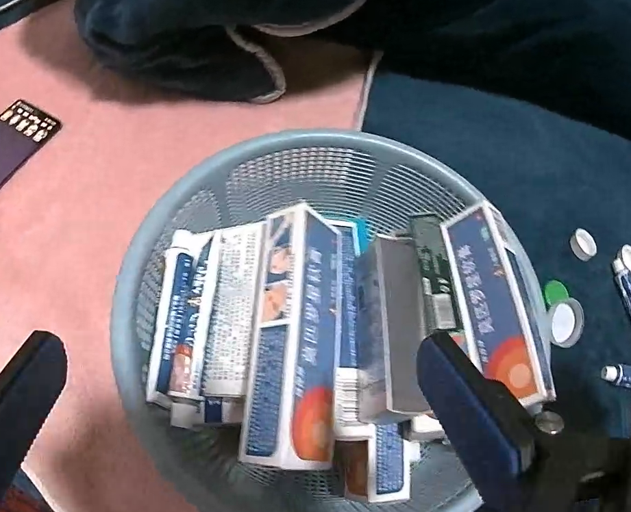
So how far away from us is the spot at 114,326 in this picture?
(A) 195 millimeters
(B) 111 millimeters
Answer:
(A)
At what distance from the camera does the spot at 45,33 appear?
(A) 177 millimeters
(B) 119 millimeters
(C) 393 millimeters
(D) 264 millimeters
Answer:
(C)
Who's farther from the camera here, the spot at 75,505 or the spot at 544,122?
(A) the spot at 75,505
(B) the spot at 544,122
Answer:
(B)
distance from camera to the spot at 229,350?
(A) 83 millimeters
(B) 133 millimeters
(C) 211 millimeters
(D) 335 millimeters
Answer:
(C)
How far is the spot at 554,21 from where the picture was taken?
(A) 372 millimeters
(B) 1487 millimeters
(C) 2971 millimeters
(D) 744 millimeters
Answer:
(A)
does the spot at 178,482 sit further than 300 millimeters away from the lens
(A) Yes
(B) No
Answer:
(B)
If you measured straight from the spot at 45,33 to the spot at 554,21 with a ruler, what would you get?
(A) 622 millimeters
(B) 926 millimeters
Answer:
(A)
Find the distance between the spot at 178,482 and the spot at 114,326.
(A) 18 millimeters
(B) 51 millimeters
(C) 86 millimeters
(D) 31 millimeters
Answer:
(C)
